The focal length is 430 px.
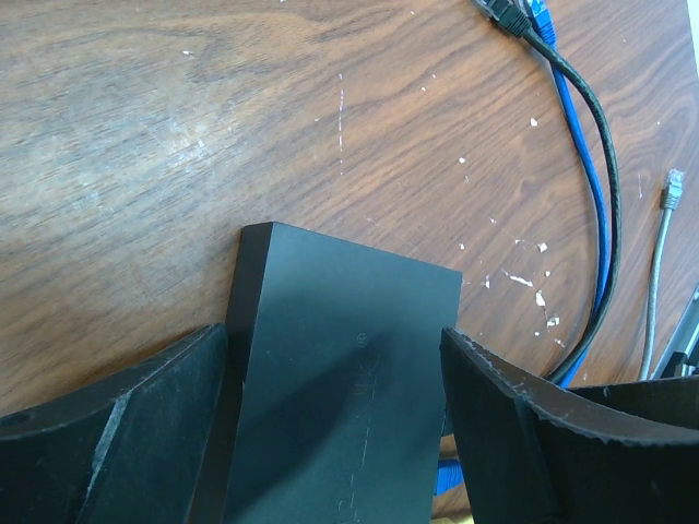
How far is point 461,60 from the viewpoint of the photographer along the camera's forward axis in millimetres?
237

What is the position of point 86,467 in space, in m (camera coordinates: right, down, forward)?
(-0.044, 0.033, 0.069)

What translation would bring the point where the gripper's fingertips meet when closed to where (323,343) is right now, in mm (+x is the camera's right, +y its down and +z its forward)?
(-3, 3, 3)

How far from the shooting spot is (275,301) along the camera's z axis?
0.459 ft

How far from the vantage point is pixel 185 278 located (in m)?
0.148

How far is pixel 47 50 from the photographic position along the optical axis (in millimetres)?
124

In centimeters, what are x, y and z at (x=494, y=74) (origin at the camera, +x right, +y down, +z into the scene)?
(8.3, -11.5, 25.4)

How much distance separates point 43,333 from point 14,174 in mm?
46

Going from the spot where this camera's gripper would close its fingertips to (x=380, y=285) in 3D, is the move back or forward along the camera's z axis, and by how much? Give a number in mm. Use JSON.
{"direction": "forward", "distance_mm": 19}

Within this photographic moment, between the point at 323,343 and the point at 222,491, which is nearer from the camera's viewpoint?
the point at 222,491

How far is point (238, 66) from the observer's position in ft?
0.521

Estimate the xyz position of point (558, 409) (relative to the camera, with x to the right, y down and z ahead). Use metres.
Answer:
(0.037, 0.026, 0.077)

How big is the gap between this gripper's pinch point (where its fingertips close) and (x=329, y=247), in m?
0.031

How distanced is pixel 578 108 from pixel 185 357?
328 mm

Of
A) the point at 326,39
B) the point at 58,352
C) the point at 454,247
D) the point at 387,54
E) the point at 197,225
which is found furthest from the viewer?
the point at 454,247

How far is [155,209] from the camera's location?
0.142m

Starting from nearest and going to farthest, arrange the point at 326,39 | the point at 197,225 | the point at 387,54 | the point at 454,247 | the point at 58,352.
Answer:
the point at 58,352
the point at 197,225
the point at 326,39
the point at 387,54
the point at 454,247

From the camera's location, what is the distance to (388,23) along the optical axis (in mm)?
203

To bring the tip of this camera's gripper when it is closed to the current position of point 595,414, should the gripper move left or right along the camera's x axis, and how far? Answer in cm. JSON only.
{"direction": "right", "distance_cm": 5.1}

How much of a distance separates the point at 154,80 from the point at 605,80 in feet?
1.159

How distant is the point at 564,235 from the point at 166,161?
270mm

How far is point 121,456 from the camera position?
80mm

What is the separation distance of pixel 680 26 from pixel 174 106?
556 millimetres

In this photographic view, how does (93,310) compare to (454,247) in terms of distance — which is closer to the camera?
(93,310)

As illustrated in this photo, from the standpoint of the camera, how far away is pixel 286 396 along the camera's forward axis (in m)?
0.142

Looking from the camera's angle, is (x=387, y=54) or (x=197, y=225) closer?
(x=197, y=225)

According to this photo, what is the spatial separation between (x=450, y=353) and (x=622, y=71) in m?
0.366
